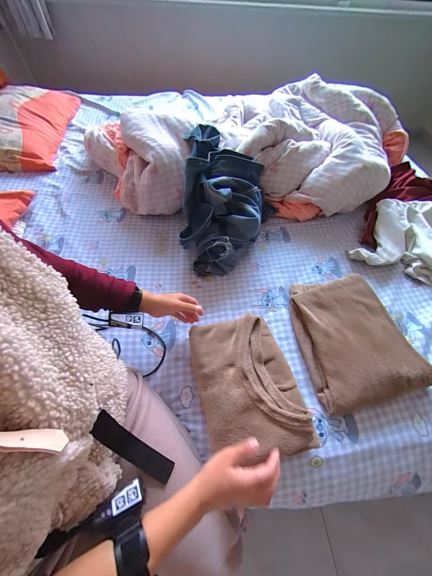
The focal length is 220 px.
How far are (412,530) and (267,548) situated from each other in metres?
0.575

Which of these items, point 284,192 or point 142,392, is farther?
point 284,192

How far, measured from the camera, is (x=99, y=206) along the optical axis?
0.907 meters

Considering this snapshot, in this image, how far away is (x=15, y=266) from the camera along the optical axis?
20.5cm

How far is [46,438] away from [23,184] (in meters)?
1.193

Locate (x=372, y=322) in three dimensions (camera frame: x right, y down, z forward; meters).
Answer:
(0.418, 0.093, 0.593)

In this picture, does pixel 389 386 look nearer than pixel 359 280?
Yes

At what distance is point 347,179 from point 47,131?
1.413 m

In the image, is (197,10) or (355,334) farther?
(197,10)

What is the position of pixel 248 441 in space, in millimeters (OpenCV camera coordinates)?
(56, 265, 382)

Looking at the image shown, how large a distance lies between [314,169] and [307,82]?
24.97 inches

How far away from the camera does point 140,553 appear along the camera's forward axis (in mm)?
270

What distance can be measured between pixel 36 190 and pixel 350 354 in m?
1.292

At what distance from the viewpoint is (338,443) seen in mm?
500

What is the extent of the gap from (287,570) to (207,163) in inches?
58.76

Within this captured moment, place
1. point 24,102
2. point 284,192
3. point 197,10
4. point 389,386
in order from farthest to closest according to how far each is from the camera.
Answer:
point 197,10, point 24,102, point 284,192, point 389,386

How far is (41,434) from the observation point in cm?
18.8

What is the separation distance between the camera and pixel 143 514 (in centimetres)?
30.6

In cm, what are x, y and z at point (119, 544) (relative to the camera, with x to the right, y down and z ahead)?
(-12.1, 32.0, 27.6)

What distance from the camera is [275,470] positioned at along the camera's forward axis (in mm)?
365

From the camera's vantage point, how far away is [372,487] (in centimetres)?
49.0

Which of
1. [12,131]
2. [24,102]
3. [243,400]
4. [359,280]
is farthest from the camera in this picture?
[24,102]

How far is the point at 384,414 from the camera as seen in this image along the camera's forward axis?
531 millimetres
